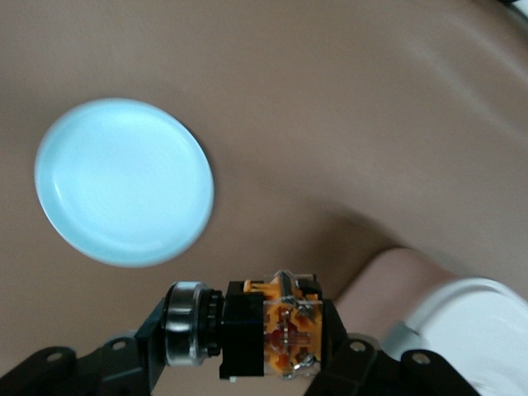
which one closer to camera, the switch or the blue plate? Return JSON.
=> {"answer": "switch"}
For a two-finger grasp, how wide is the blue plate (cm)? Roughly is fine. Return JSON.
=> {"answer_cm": 19}
